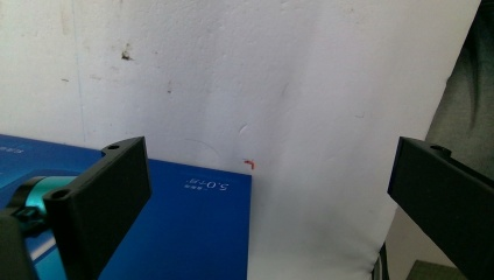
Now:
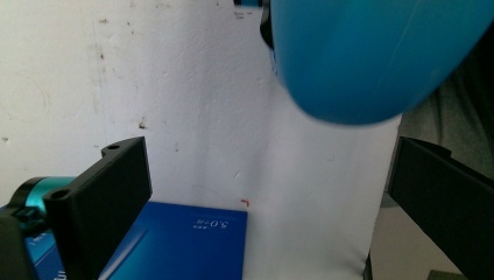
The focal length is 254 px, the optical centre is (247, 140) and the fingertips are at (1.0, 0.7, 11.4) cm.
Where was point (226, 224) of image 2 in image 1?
[226, 186]
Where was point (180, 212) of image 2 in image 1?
[169, 170]
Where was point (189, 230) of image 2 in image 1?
[181, 191]
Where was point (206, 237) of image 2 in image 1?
[202, 199]
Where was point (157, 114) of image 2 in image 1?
[147, 42]
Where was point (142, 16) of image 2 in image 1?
out of view
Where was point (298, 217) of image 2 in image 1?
[311, 187]
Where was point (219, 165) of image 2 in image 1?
[221, 114]
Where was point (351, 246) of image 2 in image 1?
[363, 233]
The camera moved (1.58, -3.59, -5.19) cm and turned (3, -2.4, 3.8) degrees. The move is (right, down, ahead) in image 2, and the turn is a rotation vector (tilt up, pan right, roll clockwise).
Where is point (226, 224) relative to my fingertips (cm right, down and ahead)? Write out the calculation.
Same point in image 1: (226, 186)
Lens distortion: small
Corrected for the turn = (226, 186) rotated by (-3, 2.4, -3.8) degrees = (240, 201)
Parallax in y = 201 - 224 = -23 px
Pixels from centre = 201 - 140 = 61 px
Depth = (focal length * move down - pixels from centre * move ahead) / parallax = (254 * (-3.59) - 61 * (-5.19)) / (-23) = (-911.86 - (-316.59)) / (-23) = -595.27 / (-23) = 25.9 cm
Right of the camera = (x - centre x) * depth / focal length = (226 - 247) * 25.9 / 254 = -2.1 cm
Down from the camera = (y - centre y) * depth / focal length = (224 - 140) * 25.9 / 254 = 8.6 cm
From the fingertips = (right, down, depth) - fingertips = (-2.1, 8.6, 25.9) - (1.0, 0.7, 11.4) = (-3.1, 7.9, 14.5) cm
Would the fingertips close on that exact spot? no
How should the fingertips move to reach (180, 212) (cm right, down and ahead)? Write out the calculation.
Same point in image 1: (169, 170)
Lens distortion: small
Corrected for the turn = (169, 170) rotated by (-3, 2.4, -3.8) degrees = (182, 188)
Parallax in y = 188 - 212 = -24 px
Pixels from centre = 188 - 140 = 48 px
Depth = (focal length * move down - pixels from centre * move ahead) / parallax = (254 * (-3.59) - 48 * (-5.19)) / (-24) = (-911.86 - (-249.12)) / (-24) = -662.74 / (-24) = 27.6 cm
Right of the camera = (x - centre x) * depth / focal length = (180 - 247) * 27.6 / 254 = -7.3 cm
Down from the camera = (y - centre y) * depth / focal length = (212 - 140) * 27.6 / 254 = 7.8 cm
From the fingertips = (right, down, depth) - fingertips = (-7.3, 7.8, 27.6) - (1.0, 0.7, 11.4) = (-8.3, 7.1, 16.2) cm
Would the fingertips close on that exact spot? no
